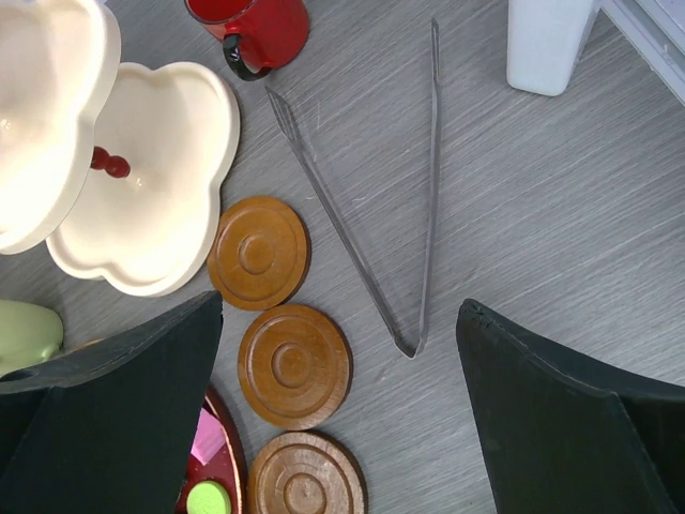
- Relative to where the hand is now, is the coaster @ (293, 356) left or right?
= left
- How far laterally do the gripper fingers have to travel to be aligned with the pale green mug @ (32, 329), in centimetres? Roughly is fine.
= 33 left
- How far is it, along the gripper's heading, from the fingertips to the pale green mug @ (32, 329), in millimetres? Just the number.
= 143
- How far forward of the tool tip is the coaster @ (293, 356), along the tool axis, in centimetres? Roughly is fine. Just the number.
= 9
